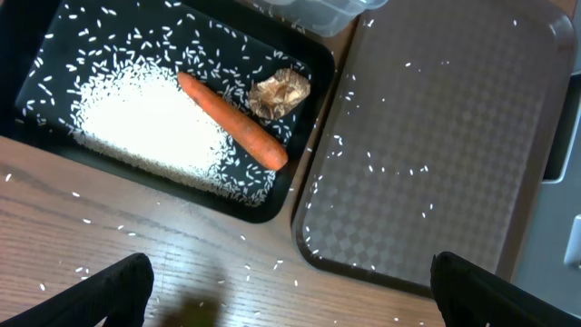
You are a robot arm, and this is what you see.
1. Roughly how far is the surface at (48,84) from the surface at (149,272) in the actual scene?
27.4 centimeters
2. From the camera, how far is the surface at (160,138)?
29.1 centimeters
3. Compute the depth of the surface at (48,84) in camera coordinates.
27.0 centimeters
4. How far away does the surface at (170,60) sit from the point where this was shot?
29.2 centimeters
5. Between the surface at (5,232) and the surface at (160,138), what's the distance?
16.0 centimeters
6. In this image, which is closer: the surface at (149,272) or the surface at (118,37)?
the surface at (149,272)
